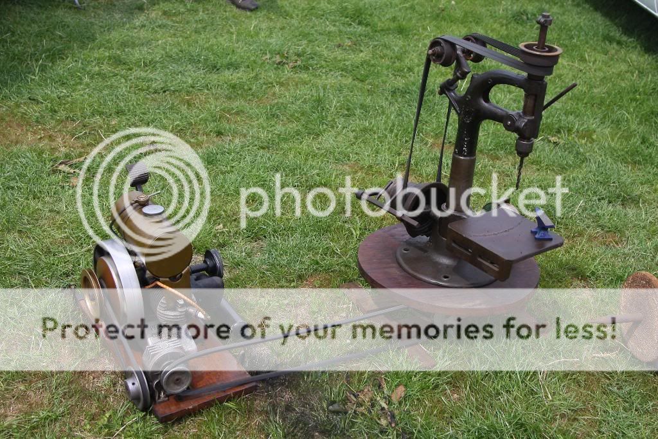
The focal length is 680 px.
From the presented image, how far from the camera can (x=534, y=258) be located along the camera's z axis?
3.36 meters

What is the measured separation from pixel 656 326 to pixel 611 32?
16.8ft

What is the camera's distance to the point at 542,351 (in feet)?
9.42

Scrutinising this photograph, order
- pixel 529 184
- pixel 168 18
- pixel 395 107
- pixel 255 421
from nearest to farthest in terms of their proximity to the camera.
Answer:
pixel 255 421 < pixel 529 184 < pixel 395 107 < pixel 168 18

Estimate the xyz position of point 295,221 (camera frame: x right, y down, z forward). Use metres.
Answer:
(-0.19, 0.01, 3.79)

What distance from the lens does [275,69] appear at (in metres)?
5.80

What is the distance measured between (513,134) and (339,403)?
2.94 metres

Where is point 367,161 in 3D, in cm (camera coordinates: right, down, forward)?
(26, -39, 450)

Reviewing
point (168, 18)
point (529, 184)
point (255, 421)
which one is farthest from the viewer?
point (168, 18)

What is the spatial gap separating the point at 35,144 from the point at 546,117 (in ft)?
12.0

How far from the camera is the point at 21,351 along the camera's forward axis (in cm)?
279

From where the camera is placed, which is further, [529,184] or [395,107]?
[395,107]

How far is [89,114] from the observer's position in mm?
4852

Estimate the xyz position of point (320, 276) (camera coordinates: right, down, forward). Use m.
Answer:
(-0.04, 0.29, 3.39)

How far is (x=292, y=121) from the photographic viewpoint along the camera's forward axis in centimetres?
500

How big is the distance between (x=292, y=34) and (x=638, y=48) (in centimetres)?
338

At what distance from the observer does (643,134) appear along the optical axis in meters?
4.92

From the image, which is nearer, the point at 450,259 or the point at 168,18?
the point at 450,259

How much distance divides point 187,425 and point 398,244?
47.3 inches

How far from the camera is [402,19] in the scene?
271 inches

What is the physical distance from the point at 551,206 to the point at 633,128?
1434mm

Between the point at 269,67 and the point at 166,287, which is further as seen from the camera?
the point at 269,67

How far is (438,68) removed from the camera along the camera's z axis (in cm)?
593
